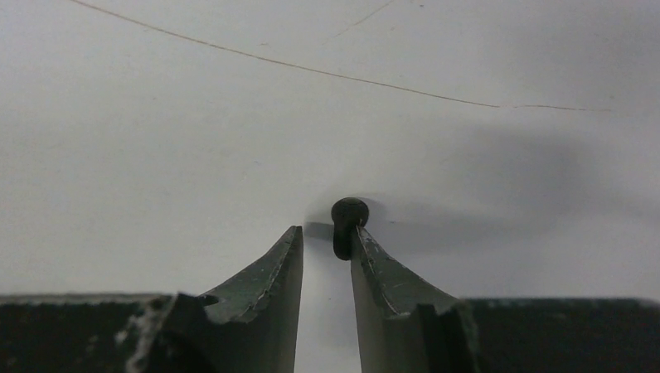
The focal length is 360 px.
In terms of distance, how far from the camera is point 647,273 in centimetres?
24.3

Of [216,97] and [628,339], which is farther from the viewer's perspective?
[216,97]

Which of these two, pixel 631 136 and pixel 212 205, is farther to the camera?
pixel 631 136

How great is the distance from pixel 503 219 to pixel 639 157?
0.306 feet

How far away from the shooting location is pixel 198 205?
5.49 inches

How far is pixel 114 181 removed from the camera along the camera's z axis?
0.420 feet

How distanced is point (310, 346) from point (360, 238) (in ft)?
0.28

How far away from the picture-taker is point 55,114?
11.6 cm

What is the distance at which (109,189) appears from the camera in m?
0.13

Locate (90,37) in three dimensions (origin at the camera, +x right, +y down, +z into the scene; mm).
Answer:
(-76, -47, 113)

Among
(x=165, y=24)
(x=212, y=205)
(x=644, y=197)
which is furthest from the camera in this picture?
(x=644, y=197)

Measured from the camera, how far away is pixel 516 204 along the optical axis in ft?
0.61

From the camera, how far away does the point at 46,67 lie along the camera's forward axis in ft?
0.37

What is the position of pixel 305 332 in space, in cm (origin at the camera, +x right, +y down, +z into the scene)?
(-1.2, 7.2, 17.4)

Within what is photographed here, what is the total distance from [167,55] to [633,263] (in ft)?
0.97

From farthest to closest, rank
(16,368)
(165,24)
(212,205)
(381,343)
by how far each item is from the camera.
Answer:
(212,205), (165,24), (381,343), (16,368)

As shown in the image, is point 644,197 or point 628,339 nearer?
point 628,339

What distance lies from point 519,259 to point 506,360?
19.5 centimetres

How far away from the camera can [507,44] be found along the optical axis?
0.511 ft

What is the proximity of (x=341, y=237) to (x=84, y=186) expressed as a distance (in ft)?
0.33

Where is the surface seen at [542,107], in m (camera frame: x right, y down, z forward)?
(0.103, -0.038, 0.172)

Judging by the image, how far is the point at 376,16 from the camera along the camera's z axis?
13.6 cm

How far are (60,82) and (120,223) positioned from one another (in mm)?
52
